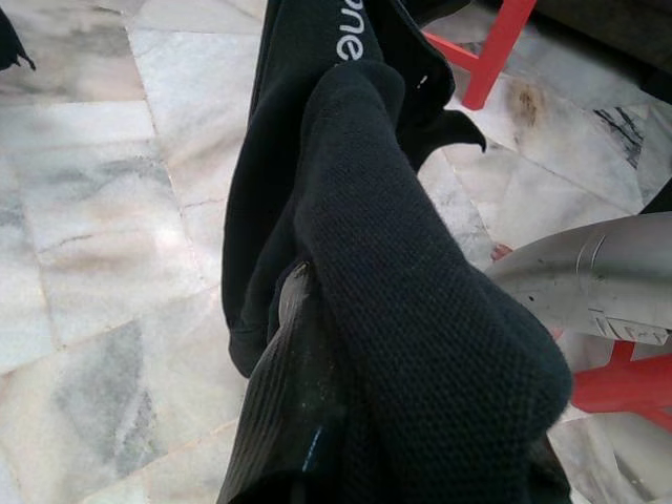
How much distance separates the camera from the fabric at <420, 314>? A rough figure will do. about 6 centimetres
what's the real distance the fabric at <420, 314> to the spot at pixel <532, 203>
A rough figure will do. about 111 centimetres
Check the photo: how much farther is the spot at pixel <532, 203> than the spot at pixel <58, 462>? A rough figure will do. about 39 centimetres
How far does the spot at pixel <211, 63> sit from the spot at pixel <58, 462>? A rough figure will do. about 87 centimetres
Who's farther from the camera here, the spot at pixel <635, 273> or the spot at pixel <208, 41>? the spot at pixel <208, 41>
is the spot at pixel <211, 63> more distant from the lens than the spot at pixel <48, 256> yes
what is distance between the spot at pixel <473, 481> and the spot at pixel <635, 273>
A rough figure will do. about 34 centimetres
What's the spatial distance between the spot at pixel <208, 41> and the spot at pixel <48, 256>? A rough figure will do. about 63 centimetres
